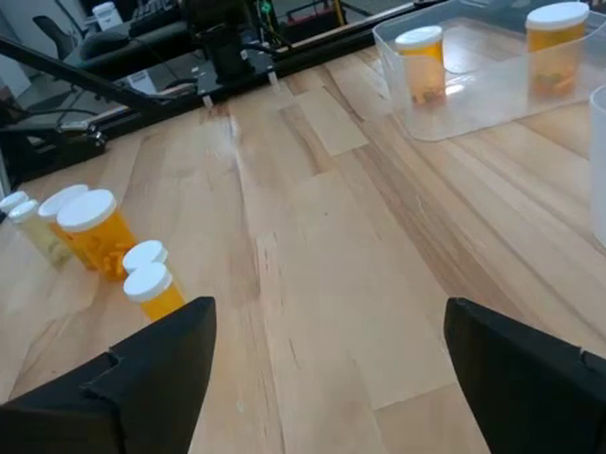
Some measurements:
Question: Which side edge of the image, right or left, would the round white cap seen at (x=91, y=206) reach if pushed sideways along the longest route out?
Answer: right

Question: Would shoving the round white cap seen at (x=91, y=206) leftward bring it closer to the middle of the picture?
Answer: no

